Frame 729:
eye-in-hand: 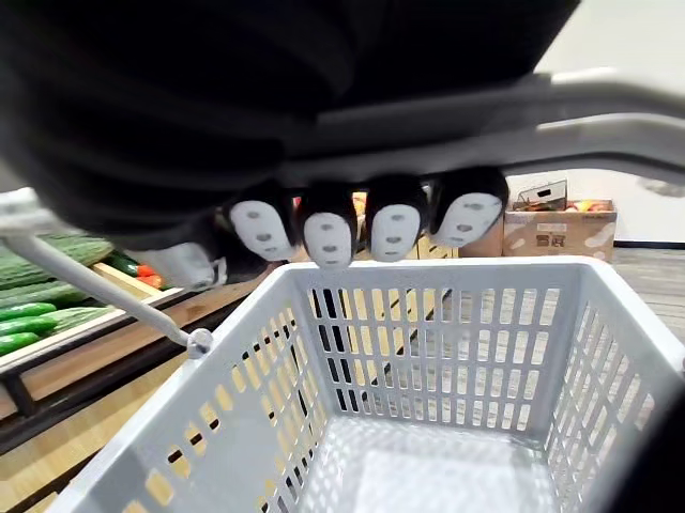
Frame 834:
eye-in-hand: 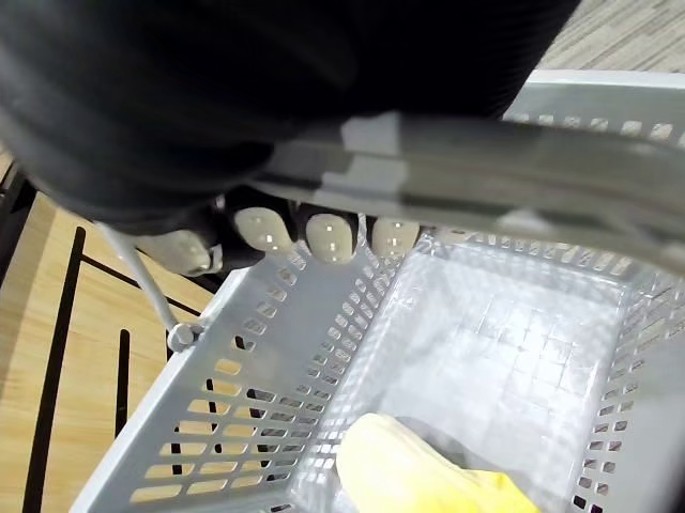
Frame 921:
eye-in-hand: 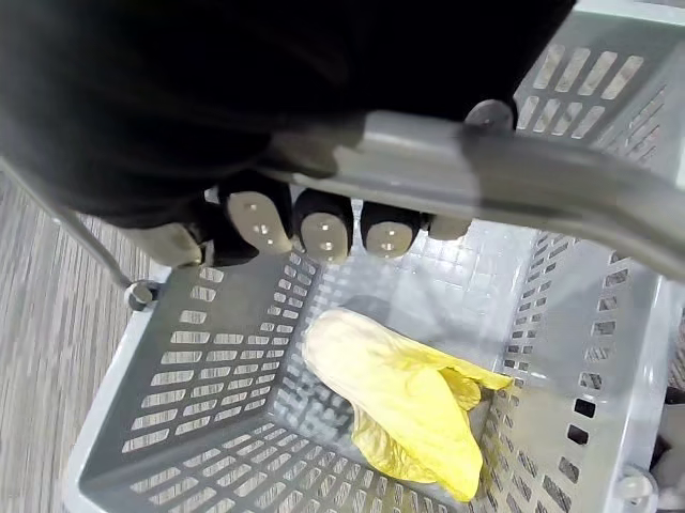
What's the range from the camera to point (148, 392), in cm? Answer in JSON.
{"result_cm": 20.5}
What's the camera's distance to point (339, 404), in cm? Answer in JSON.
{"result_cm": 32.0}
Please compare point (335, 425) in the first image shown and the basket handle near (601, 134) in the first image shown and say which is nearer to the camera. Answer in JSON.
{"result": "basket handle near (601, 134) in the first image shown"}
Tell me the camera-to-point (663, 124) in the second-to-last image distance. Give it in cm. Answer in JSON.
{"result_cm": 15.9}
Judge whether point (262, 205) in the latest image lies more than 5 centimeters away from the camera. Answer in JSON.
{"result": true}
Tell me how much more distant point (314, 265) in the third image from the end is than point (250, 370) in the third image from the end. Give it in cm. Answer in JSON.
{"result_cm": 5.2}
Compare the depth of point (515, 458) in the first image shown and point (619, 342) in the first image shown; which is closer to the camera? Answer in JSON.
{"result": "point (619, 342) in the first image shown"}
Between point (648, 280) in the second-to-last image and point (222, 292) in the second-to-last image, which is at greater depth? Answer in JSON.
{"result": "point (648, 280) in the second-to-last image"}
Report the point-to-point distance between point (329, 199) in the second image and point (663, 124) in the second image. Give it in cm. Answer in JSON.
{"result_cm": 20.0}
